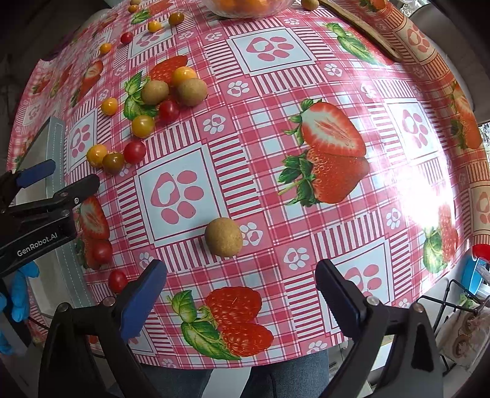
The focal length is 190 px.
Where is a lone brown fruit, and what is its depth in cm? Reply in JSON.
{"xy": [223, 236], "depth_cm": 12.3}
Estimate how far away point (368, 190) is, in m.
0.13
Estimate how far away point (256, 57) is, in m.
0.14
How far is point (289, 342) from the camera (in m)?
0.13
